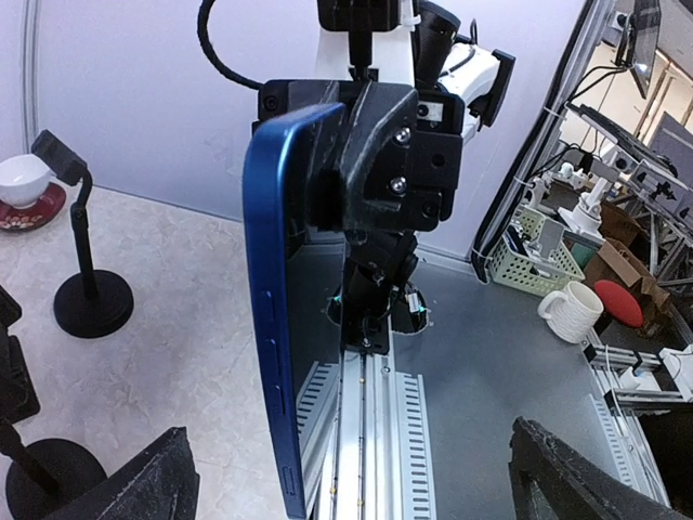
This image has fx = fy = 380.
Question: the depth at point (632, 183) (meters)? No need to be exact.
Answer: 3.26 meters

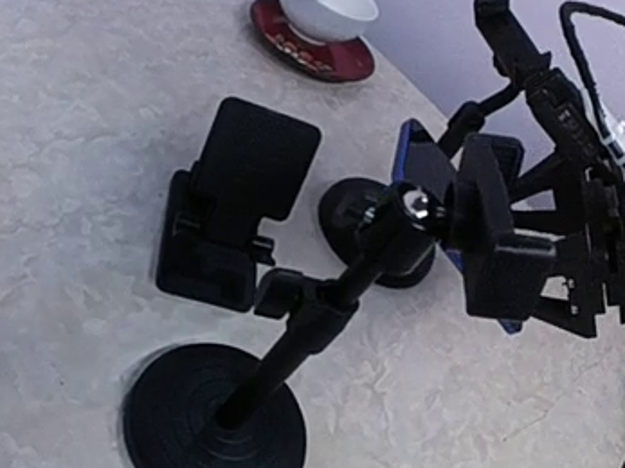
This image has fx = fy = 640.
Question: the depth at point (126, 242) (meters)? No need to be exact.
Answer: 0.43 meters

